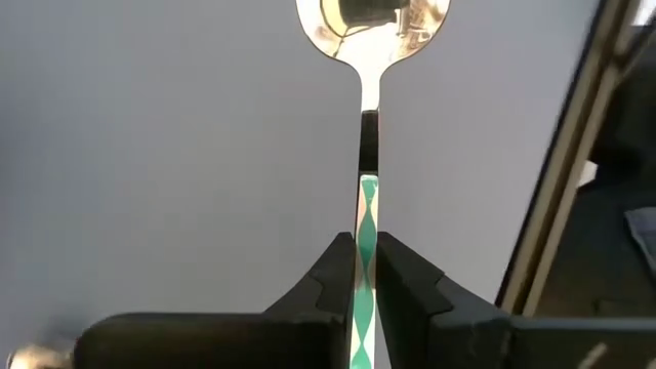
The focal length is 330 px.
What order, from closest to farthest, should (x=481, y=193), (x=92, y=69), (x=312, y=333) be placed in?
(x=312, y=333) < (x=92, y=69) < (x=481, y=193)

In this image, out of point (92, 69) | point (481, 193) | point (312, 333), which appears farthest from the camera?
point (481, 193)

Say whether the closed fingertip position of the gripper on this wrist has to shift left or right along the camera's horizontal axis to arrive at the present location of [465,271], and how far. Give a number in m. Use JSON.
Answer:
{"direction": "right", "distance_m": 0.052}

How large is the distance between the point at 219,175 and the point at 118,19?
0.07 metres

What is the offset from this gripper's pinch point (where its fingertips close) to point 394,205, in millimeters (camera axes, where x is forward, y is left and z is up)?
(36, -18, 11)

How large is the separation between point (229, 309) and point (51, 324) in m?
0.07

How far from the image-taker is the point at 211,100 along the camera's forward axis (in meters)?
0.13

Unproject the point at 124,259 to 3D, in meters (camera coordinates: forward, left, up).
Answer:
(0.129, 0.081, -0.028)

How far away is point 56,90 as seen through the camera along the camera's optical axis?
0.403 ft

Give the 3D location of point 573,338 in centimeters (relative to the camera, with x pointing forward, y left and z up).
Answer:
(3.5, -2.6, -1.6)

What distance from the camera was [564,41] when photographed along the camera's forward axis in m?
0.16

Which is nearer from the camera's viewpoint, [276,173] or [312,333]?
[312,333]

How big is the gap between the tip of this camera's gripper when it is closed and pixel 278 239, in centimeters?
4.3

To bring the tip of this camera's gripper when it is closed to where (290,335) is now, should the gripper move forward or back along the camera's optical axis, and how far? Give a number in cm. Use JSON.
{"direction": "back", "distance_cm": 7.5}

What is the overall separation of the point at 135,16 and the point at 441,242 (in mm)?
156

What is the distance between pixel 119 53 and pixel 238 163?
0.199 feet

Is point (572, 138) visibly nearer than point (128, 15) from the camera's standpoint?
No

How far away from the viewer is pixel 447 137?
14.9cm

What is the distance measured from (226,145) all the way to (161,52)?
4.3cm

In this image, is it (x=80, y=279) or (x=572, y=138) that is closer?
(x=80, y=279)

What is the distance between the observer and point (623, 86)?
160mm

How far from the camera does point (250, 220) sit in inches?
5.35

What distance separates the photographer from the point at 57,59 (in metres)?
0.12

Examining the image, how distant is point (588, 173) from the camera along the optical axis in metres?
0.16

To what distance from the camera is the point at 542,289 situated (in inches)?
6.20

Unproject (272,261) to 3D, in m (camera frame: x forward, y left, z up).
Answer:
(0.138, 0.024, -0.031)

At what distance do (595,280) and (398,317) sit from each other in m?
0.15
